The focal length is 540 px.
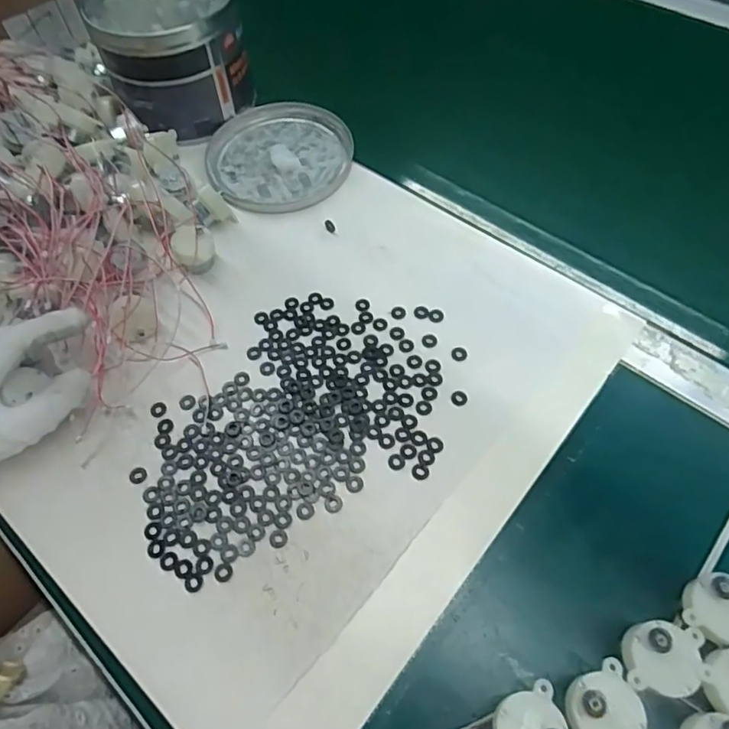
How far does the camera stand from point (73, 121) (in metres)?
0.431

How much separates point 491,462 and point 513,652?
104 millimetres

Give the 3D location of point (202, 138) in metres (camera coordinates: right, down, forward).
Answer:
(-0.153, -0.212, 0.494)

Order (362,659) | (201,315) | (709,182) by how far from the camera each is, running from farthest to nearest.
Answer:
(709,182) → (201,315) → (362,659)

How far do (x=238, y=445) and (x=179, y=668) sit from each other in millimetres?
127

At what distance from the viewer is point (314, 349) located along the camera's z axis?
383 mm

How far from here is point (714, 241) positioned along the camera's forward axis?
823mm

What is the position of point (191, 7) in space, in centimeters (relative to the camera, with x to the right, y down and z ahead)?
(-16.7, -34.1, 50.1)

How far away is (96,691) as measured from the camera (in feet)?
1.148

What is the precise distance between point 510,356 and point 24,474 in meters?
0.331

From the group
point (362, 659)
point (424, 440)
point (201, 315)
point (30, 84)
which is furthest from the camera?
point (30, 84)

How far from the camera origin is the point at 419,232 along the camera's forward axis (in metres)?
0.435

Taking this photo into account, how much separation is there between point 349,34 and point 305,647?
4.072 feet

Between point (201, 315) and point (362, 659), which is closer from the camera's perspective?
point (362, 659)

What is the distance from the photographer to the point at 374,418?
1.169 ft

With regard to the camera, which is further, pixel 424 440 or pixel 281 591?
pixel 424 440

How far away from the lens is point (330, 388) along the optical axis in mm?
366

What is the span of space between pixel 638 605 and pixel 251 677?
0.691 ft

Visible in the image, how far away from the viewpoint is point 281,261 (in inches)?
16.68

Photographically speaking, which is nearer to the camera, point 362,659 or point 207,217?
point 362,659

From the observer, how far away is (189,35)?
411 millimetres

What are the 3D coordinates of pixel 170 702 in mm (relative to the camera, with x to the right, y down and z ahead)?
(-101, 175, 275)

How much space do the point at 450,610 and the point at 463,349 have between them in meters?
0.168
